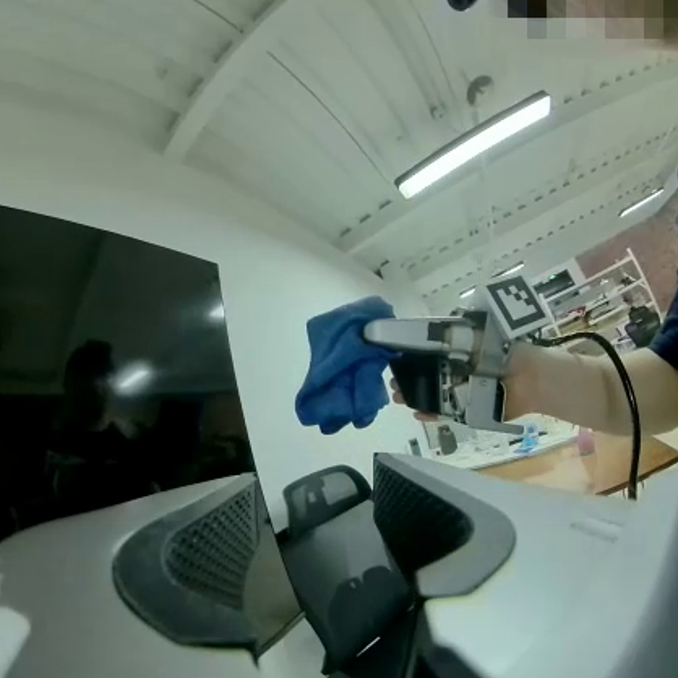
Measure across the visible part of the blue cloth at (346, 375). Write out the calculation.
Real size ≈ 13.3 cm
Opposite edges: (338, 431), (358, 301)
Apparent size = √((358 - 338)² + (431 - 301)²) = 132 px
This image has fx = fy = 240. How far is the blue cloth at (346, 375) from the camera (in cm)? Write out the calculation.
Distance = focal length × real size / apparent size = 240 × 13.3 / 132 = 24.2 cm
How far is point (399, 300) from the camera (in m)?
2.869
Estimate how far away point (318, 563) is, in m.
0.639
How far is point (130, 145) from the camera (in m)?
0.814
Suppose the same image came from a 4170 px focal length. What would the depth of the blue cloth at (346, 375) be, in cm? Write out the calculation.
Distance = focal length × real size / apparent size = 4170 × 13.3 / 132 = 420.2 cm
